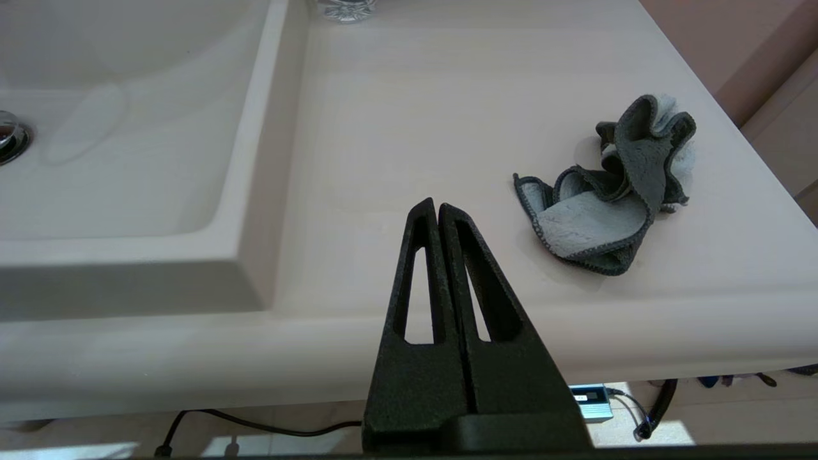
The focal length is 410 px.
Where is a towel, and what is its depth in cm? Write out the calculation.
Pixel: (592, 213)
Endpoints: (541, 240), (691, 148)
Size in the image = √((691 − 541)² + (240 − 148)²) = 176 px
Physical size ≈ 12.1 cm
Distance from the camera = focal length × physical size / size in the image = 410 × 12.1 / 176 = 28.2 cm
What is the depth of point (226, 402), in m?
0.245
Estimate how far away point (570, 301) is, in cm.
25.7
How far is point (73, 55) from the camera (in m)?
0.418
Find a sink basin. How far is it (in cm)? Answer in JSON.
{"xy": [143, 187], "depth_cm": 34.2}
